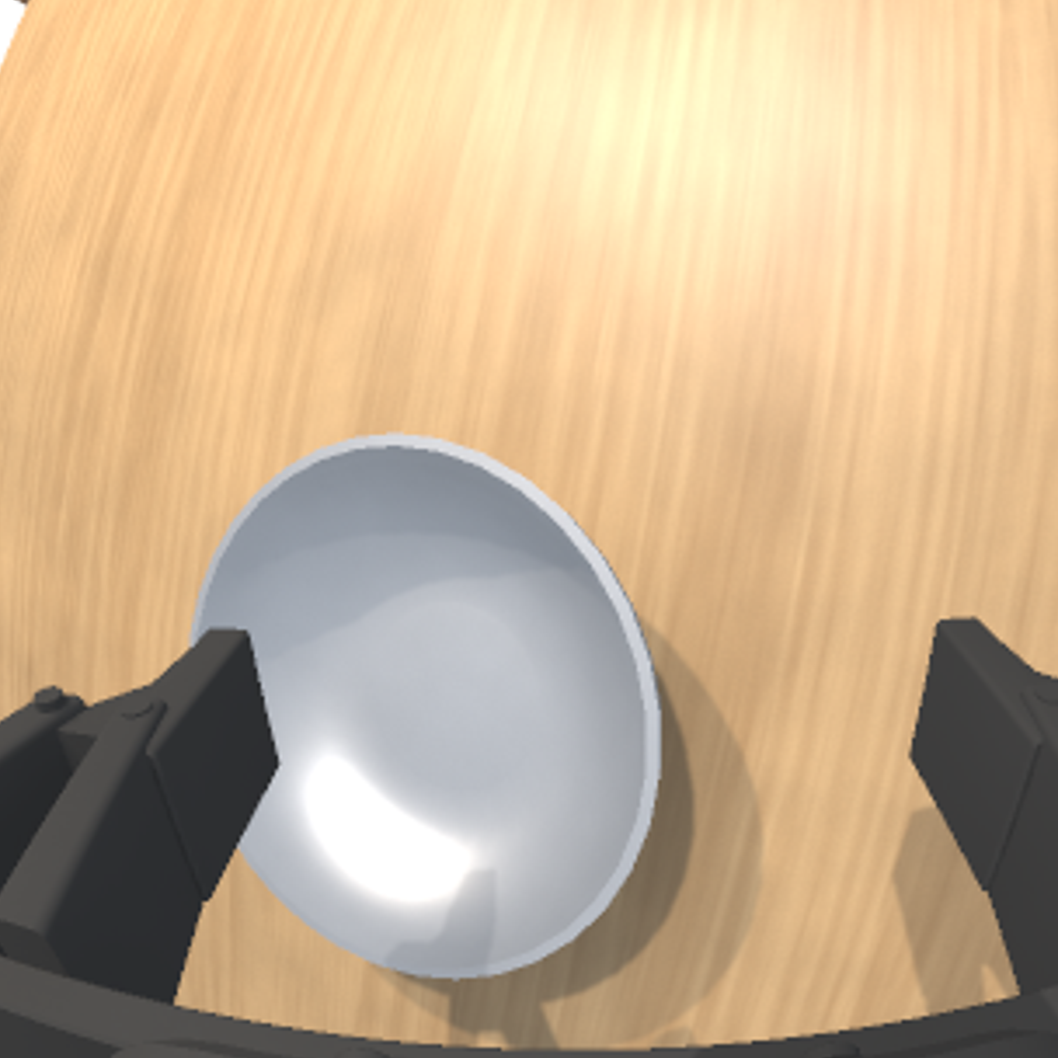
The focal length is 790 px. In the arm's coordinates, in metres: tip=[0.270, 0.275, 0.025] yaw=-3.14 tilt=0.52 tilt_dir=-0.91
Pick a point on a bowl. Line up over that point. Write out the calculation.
Bowl: at (436, 704)
Spot straight below the gripper: (706, 644)
Error right in the image ≈ -0.077 m
Error up in the image ≈ -0.019 m
Image right, in the arm's axes = (cos(yaw), sin(yaw)) = (cos(-3.14), sin(-3.14)) = (-1.000, -0.002)
Image up, in the arm's axes = (-sin(yaw), cos(yaw)) = (0.002, -1.000)
Move = error right × image right + error up × image up = -0.077 × (-1.000, -0.002) + (-0.019) × (0.002, -1.000) = (0.077, 0.019) m
Goal = tip + move = (0.270, 0.275) + (0.077, 0.019) = (0.347, 0.294) m
Length of the move = √(0.077² + 0.019²) = 0.079 m
Lined up before moving (within 0.02 m)? 0.079 ≥ 0.02, so no
